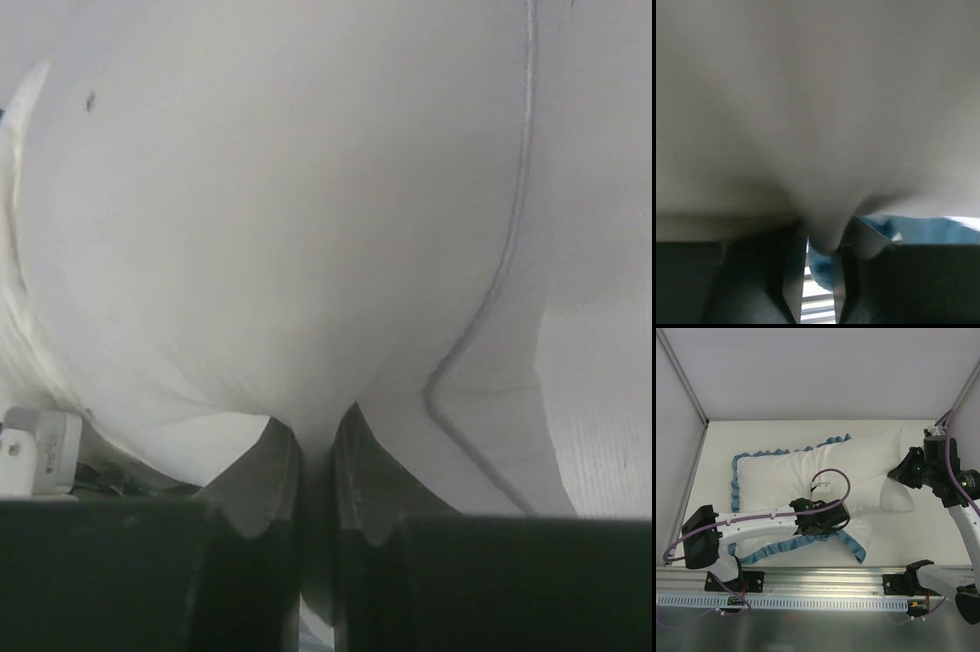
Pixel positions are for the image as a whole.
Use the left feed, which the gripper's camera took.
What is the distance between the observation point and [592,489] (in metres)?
0.384

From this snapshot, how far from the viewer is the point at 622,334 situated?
365 mm

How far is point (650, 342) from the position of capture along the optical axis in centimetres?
35.8

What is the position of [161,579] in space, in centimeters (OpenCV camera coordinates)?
(-0.9, 1.5, 3.2)

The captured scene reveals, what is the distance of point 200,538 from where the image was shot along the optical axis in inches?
1.45

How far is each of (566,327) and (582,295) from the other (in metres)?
0.024

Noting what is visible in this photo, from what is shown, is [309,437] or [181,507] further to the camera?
[309,437]

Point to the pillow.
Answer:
(294, 203)

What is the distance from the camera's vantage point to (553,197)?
37.7 centimetres

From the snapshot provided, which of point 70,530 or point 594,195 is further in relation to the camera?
point 594,195

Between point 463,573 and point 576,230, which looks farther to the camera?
point 576,230

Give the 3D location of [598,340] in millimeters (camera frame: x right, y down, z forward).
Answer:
(181, 10, 372)

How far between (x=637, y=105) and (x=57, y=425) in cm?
38.4

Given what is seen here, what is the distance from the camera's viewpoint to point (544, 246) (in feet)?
1.252

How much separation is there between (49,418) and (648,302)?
35.7cm

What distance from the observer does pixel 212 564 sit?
39 mm

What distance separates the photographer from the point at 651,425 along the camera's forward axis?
1.190 feet
